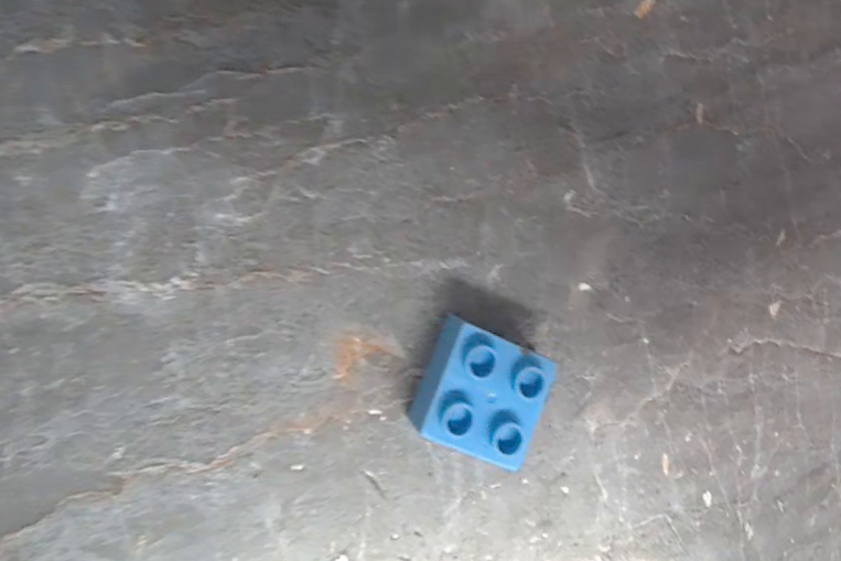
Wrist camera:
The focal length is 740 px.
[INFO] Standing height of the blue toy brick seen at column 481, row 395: 23 mm
